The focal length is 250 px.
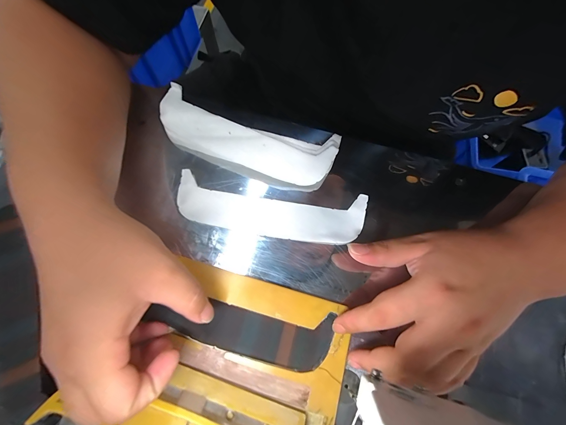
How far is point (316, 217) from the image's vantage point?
0.26 metres

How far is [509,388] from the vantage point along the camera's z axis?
8.83 inches

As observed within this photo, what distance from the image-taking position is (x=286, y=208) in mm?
266

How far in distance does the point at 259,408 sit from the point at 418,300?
0.15 m

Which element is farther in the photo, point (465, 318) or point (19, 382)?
point (19, 382)

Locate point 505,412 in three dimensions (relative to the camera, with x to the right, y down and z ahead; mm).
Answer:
(190, 170, 213)

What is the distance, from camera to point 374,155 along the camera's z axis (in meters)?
0.34

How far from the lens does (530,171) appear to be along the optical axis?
0.48 metres

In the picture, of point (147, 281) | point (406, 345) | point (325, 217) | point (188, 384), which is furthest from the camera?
point (325, 217)

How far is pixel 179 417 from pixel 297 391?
9.3 cm

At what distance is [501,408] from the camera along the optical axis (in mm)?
217

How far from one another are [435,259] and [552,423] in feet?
0.63

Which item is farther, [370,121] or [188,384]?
[370,121]

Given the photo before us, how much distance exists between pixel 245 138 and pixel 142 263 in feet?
0.54

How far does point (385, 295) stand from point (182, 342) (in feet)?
0.58

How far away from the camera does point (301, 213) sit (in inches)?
10.42

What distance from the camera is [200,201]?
0.873 feet

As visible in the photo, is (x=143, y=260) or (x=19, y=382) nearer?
(x=143, y=260)

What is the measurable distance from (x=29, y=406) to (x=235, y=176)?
0.26m

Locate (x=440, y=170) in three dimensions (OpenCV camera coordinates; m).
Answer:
(0.210, -0.056, 0.335)

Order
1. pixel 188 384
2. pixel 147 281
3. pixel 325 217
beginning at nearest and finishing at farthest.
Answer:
pixel 147 281 → pixel 188 384 → pixel 325 217

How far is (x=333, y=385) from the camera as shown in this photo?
21.1 cm

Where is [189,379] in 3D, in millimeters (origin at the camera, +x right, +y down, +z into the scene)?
(-76, 135, 203)
